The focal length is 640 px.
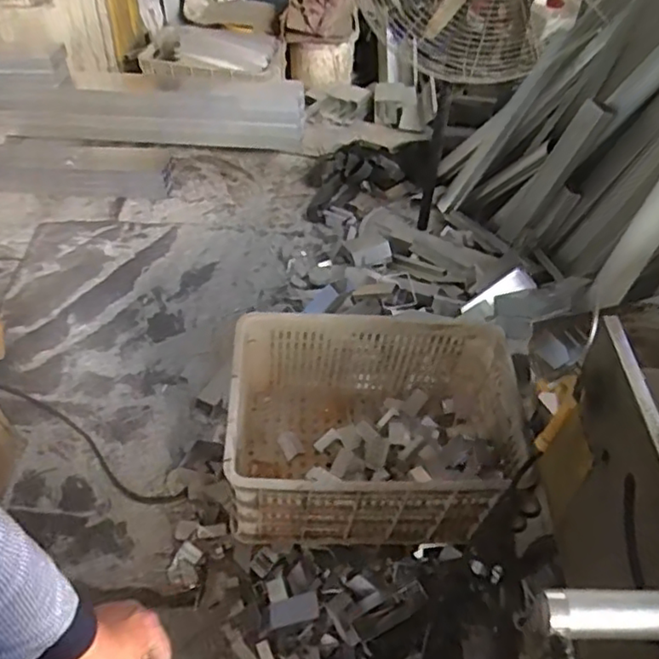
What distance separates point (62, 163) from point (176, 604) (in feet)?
4.485

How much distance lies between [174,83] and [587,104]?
1.307 m

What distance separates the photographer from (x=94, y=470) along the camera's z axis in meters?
1.506

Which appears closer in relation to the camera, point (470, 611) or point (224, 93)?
point (470, 611)

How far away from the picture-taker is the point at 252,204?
7.102 feet

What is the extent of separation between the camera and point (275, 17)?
2.239 meters

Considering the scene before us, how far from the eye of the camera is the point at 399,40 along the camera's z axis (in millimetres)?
2463

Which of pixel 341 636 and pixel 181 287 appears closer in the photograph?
pixel 341 636

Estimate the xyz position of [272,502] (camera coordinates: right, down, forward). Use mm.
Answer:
(-91, 279, 1034)

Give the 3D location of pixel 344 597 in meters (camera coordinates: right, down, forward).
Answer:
(0.028, 0.504, 1.207)

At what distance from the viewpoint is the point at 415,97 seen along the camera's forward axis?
7.564 feet

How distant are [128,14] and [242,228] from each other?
1.108 metres

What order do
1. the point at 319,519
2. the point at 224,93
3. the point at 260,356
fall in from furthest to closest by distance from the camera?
the point at 224,93 → the point at 260,356 → the point at 319,519

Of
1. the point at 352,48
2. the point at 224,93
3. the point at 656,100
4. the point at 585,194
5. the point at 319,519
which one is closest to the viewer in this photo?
the point at 319,519

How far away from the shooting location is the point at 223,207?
2163 millimetres

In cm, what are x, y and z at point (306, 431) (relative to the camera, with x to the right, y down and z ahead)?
(-4.6, 20.6, 129.7)

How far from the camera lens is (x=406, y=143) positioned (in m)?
2.391

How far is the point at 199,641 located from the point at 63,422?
64.5 cm

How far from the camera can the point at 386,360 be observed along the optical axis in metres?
1.279

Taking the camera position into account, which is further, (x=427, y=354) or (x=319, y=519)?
(x=427, y=354)

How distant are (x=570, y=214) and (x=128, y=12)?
1.863m

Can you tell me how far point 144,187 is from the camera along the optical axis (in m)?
2.068

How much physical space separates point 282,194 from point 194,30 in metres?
0.638
